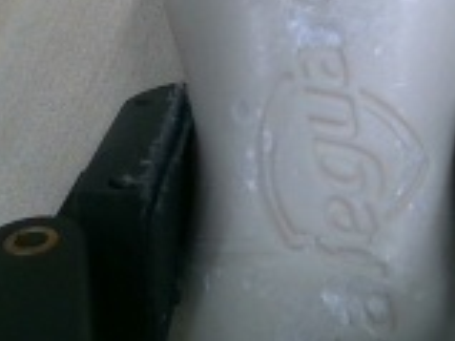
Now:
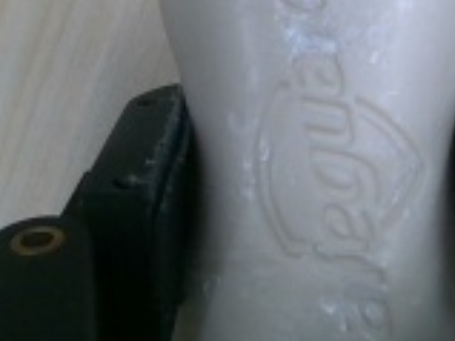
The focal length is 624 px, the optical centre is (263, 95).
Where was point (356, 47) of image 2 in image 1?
moved
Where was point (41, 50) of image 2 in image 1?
out of view
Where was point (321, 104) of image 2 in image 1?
moved
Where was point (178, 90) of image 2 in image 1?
on the gripper
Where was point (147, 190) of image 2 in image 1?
on the gripper
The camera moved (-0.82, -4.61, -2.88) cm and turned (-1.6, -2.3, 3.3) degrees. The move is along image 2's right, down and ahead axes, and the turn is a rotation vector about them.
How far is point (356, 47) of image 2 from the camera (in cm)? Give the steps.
In image 1: it moved, so can't triangulate
Depth ~ 8.0 cm
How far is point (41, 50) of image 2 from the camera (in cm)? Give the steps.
In image 1: out of view, so can't triangulate
Depth ~ 15.6 cm
